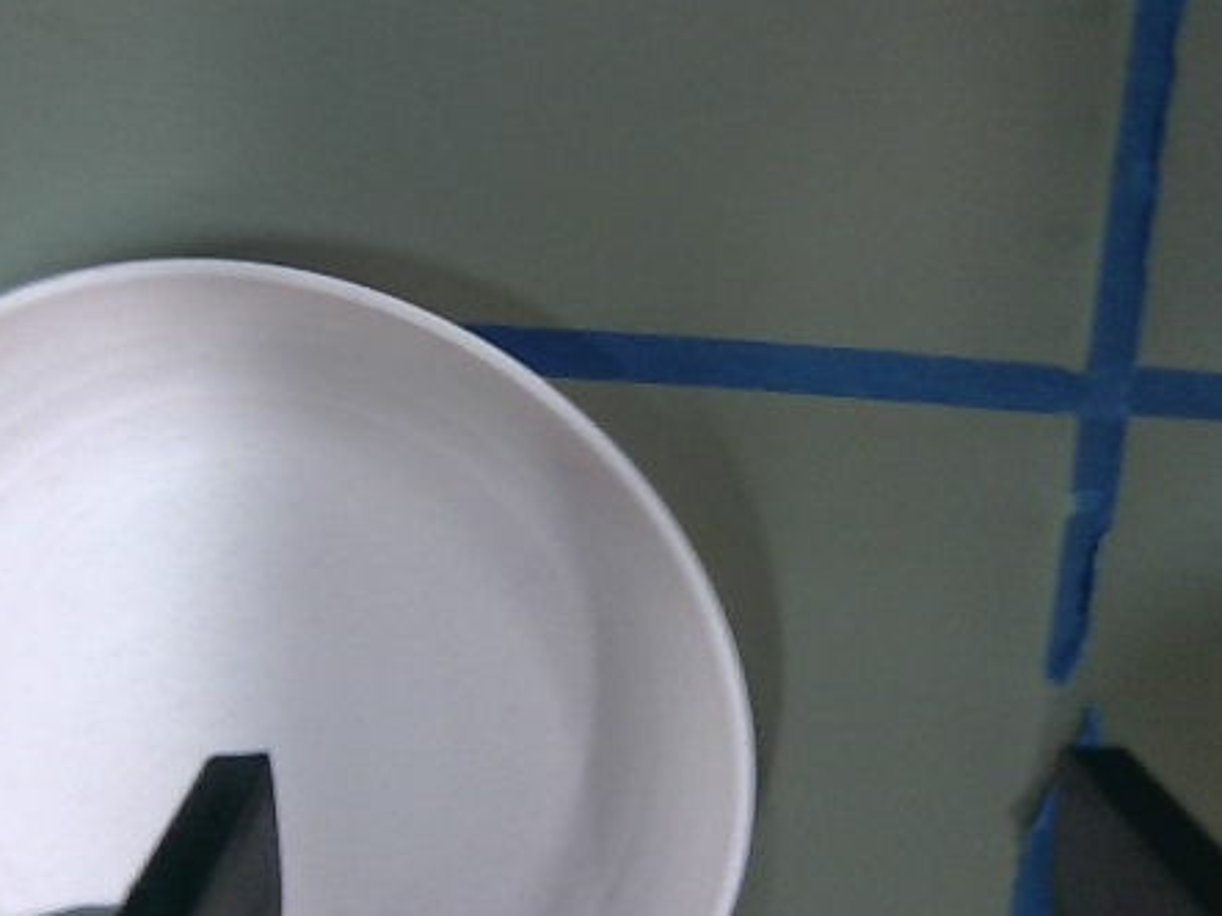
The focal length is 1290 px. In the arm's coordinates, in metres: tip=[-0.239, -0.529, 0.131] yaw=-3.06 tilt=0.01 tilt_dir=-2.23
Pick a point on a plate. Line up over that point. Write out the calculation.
Plate: at (155, 514)
Where the gripper would land: (636, 585)
Offset right in the picture ≈ -0.096 m
Offset up in the picture ≈ 0.012 m
Picture right, in the arm's axes = (cos(yaw), sin(yaw)) = (cos(-3.06), sin(-3.06)) = (-0.997, -0.082)
Picture up, in the arm's axes = (-sin(yaw), cos(yaw)) = (0.082, -0.997)
Move = offset right * picture right + offset up * picture up = -0.096 * (-0.997, -0.082) + 0.012 * (0.082, -0.997) = (0.097, -0.004) m
New position = tip + move = (-0.239, -0.529) + (0.097, -0.004) = (-0.142, -0.533) m
Distance to move = sqrt(0.097^2 + (-0.004)^2) = 0.097 m
Lined up before moving (within 0.02 m)? 0.097 >= 0.02, so no
